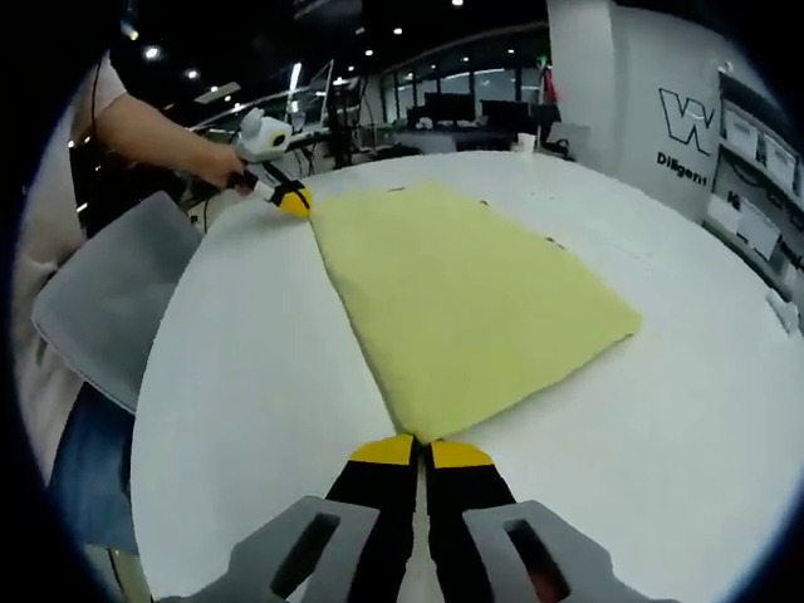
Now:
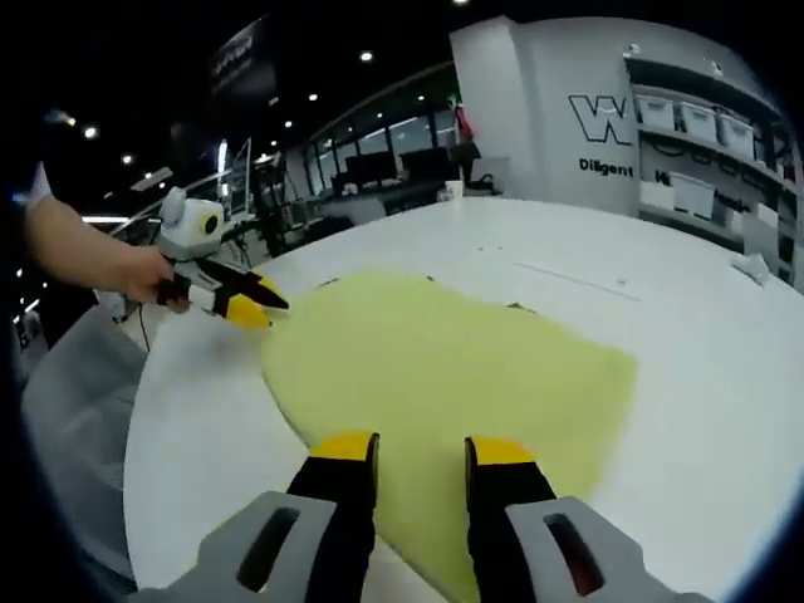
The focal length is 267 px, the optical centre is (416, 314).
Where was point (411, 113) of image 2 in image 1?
[498, 64]
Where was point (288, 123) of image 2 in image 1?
[369, 52]
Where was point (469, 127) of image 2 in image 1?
[554, 90]
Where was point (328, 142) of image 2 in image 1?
[409, 76]
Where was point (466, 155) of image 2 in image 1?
[547, 115]
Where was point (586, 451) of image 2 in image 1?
[571, 351]
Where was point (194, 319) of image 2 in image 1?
[253, 205]
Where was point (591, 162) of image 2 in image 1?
[668, 159]
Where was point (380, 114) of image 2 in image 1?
[466, 59]
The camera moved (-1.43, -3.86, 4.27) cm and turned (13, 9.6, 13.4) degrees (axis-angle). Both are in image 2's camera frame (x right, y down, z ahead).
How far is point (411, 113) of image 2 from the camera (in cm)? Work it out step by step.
Same point in image 1: (498, 64)
Lens distortion: too large to triangulate
Depth: about 326.7 cm
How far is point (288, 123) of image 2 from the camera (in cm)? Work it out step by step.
Same point in image 1: (369, 52)
Lens distortion: too large to triangulate
Depth: about 400.2 cm
